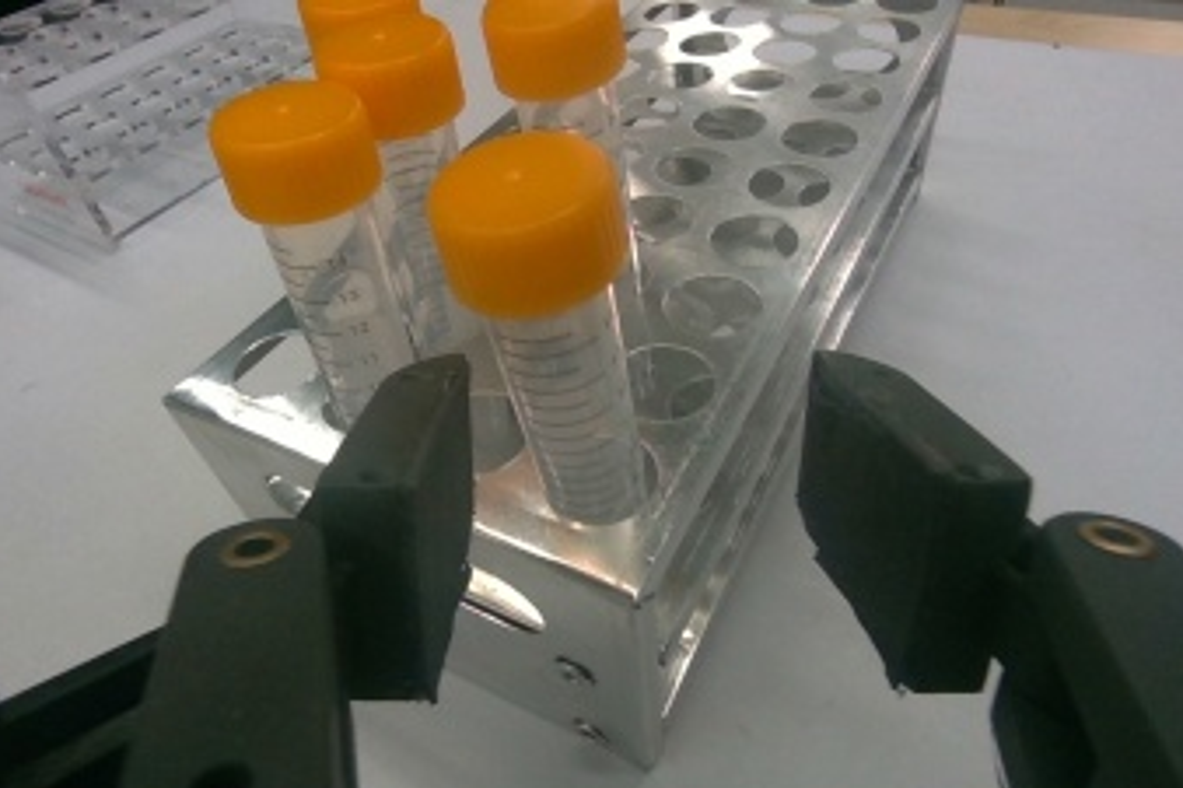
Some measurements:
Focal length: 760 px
Q: Please state where the orange-capped tube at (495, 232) is relative to the camera as three numbers (x, y, z) in inches, using axes x forward, y left, z up.
A: (2.8, 0.3, 0.7)
